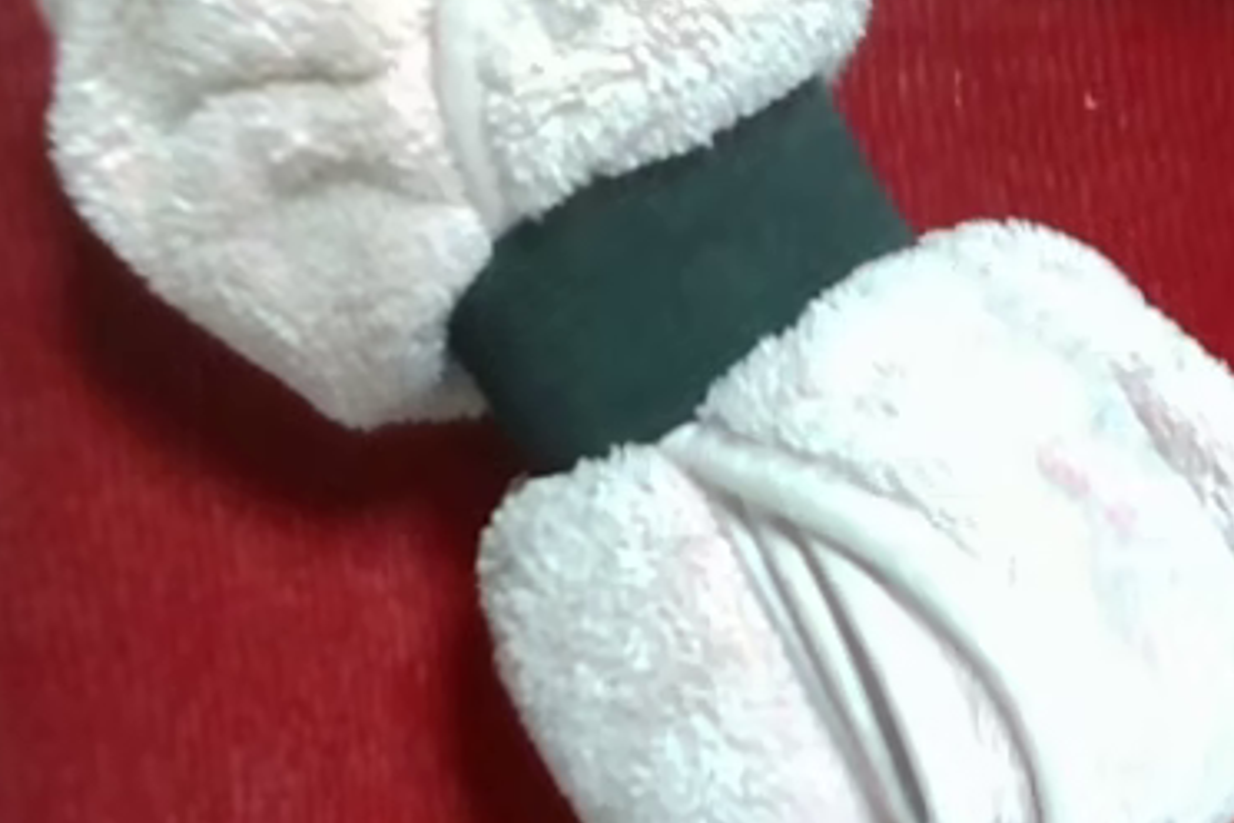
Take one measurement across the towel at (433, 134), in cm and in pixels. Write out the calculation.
True size ≈ 8.3 cm
Edges: (51, 134), (714, 134)
Apparent size = 714 − 51 = 663 px
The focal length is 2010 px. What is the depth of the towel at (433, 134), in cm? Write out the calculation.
Distance from the camera = focal length × true size ÷ apparent size = 2010 × 8.3 ÷ 663 = 25.2 cm
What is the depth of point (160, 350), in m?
0.30
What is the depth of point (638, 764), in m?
0.25
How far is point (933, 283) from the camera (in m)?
0.24
